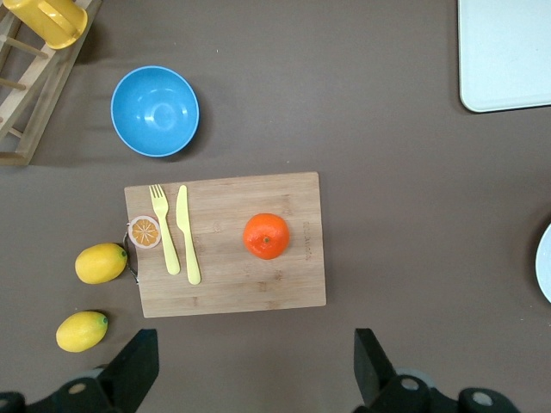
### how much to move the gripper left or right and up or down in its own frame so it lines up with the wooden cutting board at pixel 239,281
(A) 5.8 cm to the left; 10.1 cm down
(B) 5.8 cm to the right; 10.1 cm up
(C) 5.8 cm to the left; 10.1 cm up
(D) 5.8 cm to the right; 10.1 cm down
(A) 5.8 cm to the left; 10.1 cm down

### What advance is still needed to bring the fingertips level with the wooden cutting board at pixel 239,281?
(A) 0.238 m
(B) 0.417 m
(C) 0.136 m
(B) 0.417 m

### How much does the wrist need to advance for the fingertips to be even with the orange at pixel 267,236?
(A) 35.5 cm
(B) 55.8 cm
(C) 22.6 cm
(A) 35.5 cm

